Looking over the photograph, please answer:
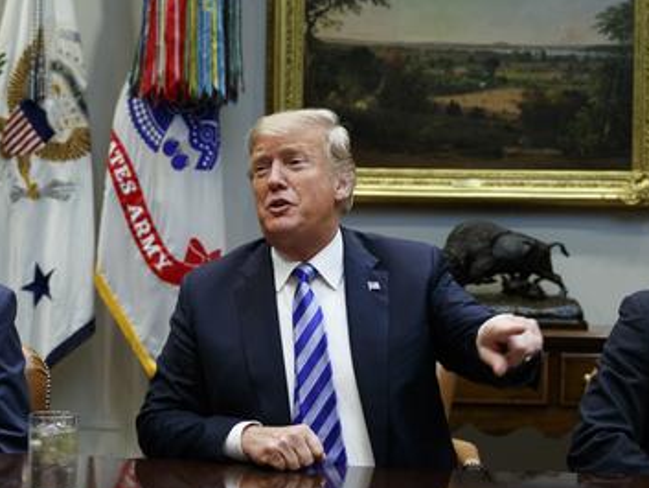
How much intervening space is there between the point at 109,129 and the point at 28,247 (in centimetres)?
61

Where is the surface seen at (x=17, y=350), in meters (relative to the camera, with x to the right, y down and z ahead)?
(-0.69, 0.24, 2.72)

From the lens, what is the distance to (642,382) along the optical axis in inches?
105

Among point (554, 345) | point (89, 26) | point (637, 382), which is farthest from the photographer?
point (89, 26)

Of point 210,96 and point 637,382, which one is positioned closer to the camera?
point 637,382

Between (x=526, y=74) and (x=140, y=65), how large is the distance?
4.82ft

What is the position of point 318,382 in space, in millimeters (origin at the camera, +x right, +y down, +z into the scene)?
(-11, 279, 2453)

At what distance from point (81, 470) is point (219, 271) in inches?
26.3

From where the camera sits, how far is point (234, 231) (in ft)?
15.8

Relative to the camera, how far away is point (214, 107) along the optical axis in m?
4.51

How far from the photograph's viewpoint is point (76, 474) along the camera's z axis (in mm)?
1934

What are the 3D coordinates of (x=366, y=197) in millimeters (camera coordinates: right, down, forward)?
(163, -177, 4666)

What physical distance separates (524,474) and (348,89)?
9.18 feet

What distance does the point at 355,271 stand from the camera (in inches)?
101

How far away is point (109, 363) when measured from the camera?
4.88 meters

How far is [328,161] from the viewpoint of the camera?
2631mm

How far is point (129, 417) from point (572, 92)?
7.10 feet

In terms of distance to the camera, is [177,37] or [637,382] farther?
[177,37]

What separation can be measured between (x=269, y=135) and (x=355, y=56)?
217cm

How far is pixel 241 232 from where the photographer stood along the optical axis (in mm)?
4820

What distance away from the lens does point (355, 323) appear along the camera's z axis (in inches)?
98.4

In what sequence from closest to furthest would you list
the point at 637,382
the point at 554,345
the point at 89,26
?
the point at 637,382 → the point at 554,345 → the point at 89,26

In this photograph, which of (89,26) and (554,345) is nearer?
(554,345)
